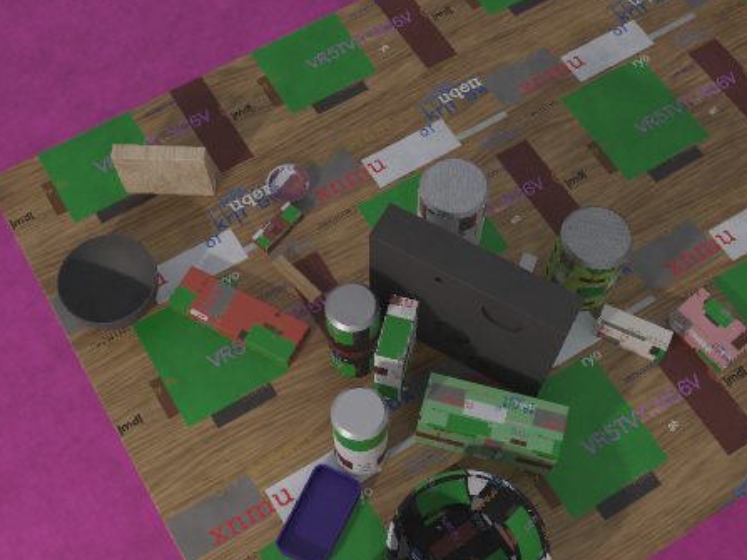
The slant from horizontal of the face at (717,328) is 0°.
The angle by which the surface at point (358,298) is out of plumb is 90°.
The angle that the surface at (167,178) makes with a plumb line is 0°.
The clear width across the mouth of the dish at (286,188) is 4.7 cm.
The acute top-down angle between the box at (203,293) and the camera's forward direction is 61°.
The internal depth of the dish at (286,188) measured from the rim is 0.9 cm.
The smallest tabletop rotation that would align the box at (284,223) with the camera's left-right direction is 50°.
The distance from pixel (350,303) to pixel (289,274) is 17.0 cm.
